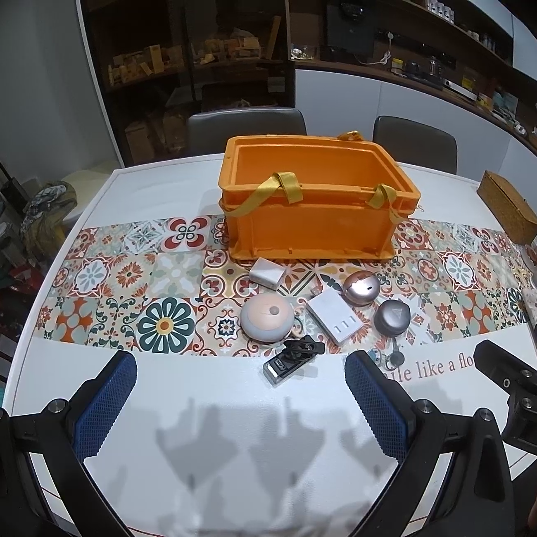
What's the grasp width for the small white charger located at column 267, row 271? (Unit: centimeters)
4.9 cm.

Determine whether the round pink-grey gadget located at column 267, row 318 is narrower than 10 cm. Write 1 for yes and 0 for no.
1

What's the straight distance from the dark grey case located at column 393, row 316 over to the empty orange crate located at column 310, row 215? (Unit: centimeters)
18.6 cm.

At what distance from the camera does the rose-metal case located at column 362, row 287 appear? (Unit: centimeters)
34.0 cm.

